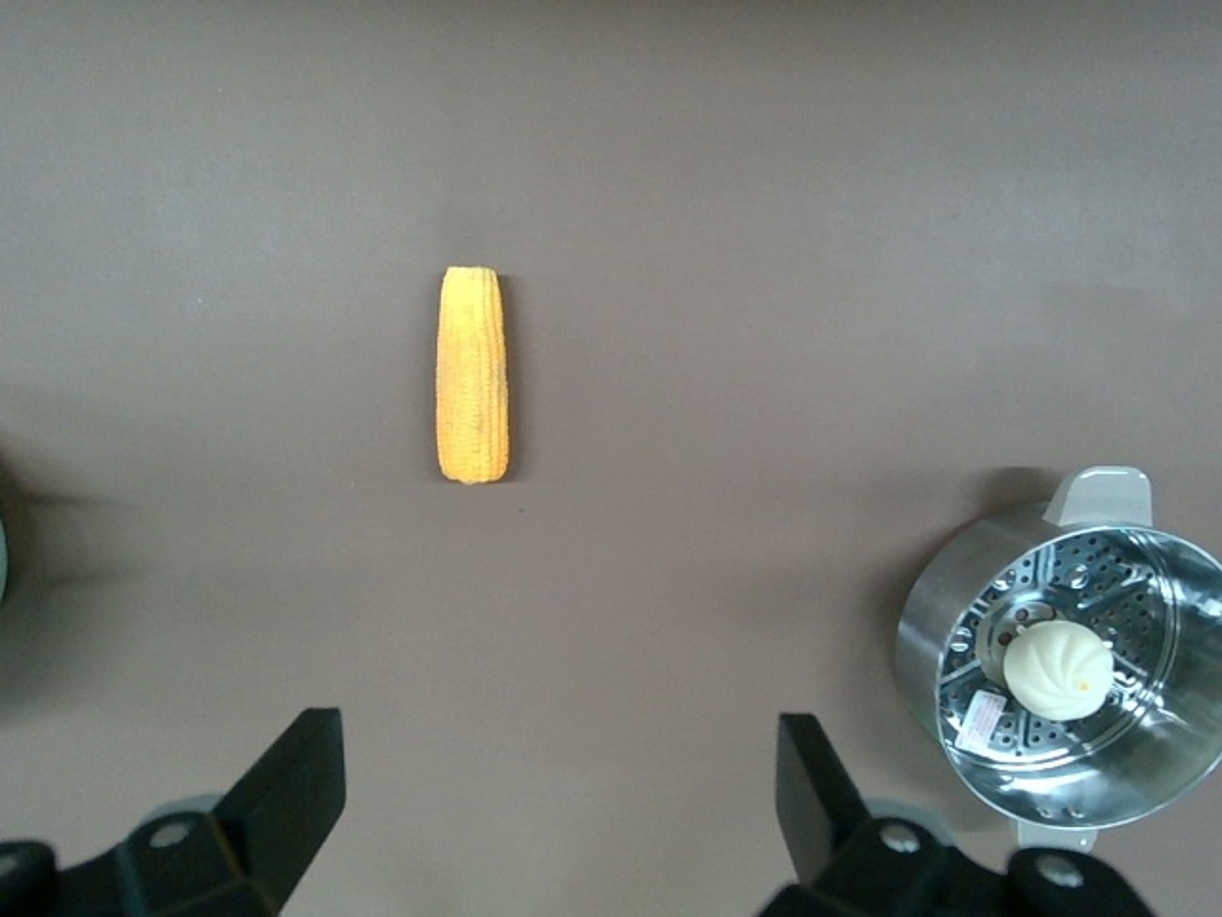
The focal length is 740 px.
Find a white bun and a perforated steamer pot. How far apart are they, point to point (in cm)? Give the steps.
White bun: pixel (1054, 669), depth ≈ 57.4 cm
Perforated steamer pot: pixel (928, 640), depth ≈ 56.0 cm
Offset in the image plane ≈ 10.9 cm
Depth offset = 57.4 - 56.0 = 1.4 cm
Total distance = √(offset in the image plane² + depth offset²) = √(10.9² + 1.4²) = 11.0 cm
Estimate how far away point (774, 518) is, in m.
0.59
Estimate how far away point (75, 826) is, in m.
0.62
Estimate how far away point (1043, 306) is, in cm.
56.1
